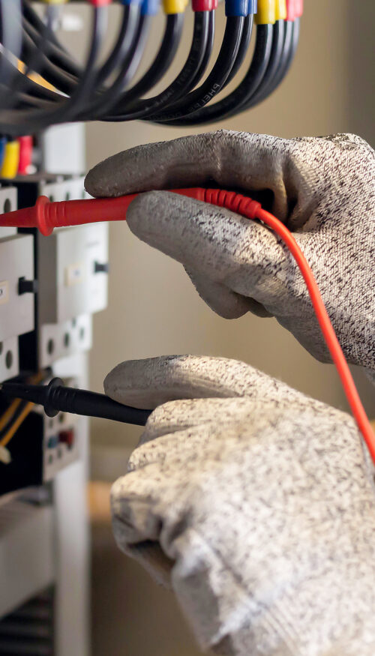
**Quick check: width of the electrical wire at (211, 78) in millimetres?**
My estimate is 8 mm.

